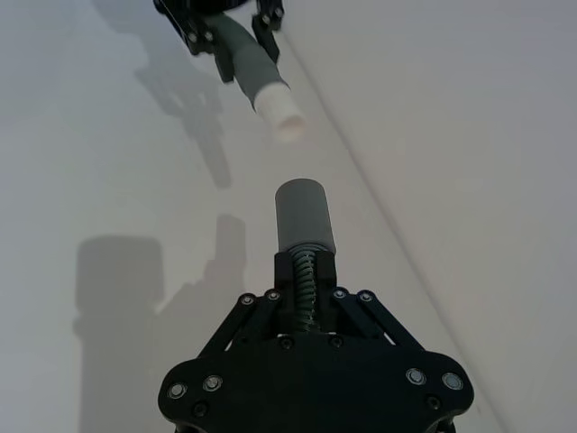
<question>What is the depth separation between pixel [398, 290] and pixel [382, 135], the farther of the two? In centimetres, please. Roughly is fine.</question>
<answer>16 centimeters.</answer>
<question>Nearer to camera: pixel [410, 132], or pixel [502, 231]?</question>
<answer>Pixel [502, 231].</answer>
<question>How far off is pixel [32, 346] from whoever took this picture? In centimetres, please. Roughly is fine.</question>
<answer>23 centimeters.</answer>
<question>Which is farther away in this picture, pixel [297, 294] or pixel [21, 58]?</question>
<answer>Pixel [21, 58].</answer>
